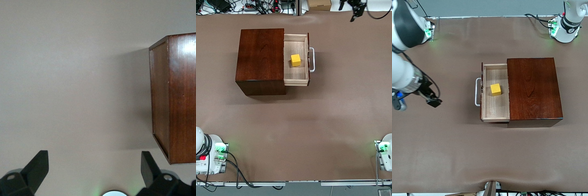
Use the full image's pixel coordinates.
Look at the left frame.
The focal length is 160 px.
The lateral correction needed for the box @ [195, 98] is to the right.
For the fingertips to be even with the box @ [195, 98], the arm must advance 24.0 cm.
